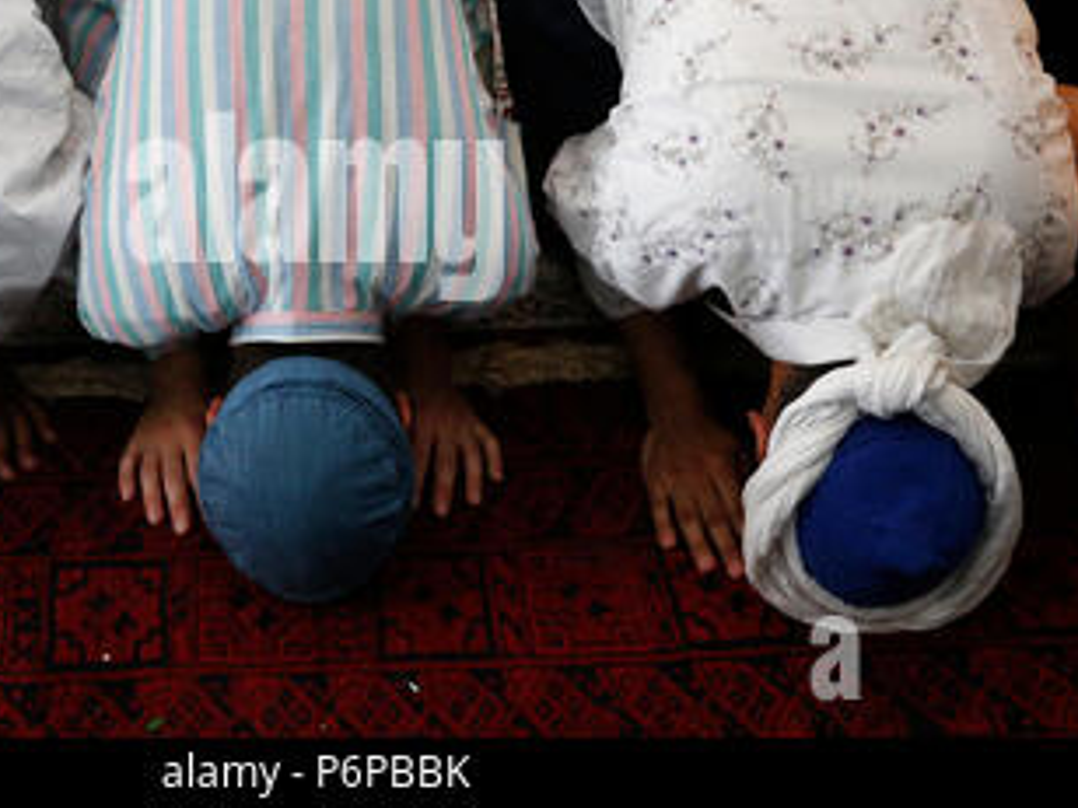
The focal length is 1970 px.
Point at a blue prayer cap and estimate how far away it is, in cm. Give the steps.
Pixel: (306, 477)
Edge pixels: (302, 358), (313, 599)
Apparent span = √((313 - 302)² + (599 - 358)²) = 241 px
Real span ≈ 20.8 cm
Depth = focal length · real span / apparent span = 1970 · 20.8 / 241 = 170.0 cm
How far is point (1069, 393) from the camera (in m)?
2.013
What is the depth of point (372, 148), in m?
1.729
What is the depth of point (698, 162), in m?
1.669
